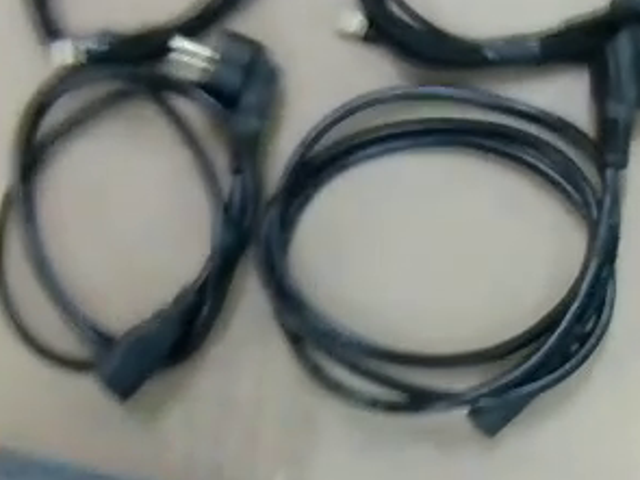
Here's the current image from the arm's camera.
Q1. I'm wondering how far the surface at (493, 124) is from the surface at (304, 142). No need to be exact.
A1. approx. 0.09 m

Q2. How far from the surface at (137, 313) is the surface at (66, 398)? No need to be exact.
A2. approx. 0.06 m

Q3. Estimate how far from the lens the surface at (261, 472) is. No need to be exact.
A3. approx. 0.36 m

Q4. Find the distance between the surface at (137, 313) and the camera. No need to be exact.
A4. approx. 0.39 m

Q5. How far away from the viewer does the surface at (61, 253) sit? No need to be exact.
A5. approx. 0.41 m

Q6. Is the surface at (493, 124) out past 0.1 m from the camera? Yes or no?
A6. yes

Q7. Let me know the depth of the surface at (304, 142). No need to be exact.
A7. approx. 0.36 m

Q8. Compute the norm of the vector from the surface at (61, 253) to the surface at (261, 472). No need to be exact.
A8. approx. 0.16 m

